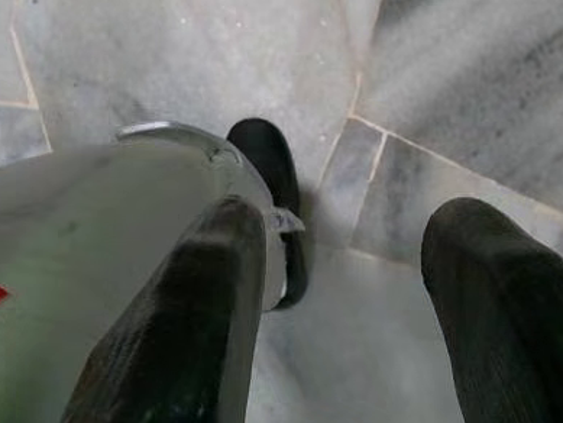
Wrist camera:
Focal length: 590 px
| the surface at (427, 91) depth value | 60.1cm |
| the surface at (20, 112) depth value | 63.5cm |
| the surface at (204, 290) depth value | 7.0cm |
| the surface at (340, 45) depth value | 60.0cm |
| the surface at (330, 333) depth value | 63.0cm |
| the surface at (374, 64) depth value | 60.1cm |
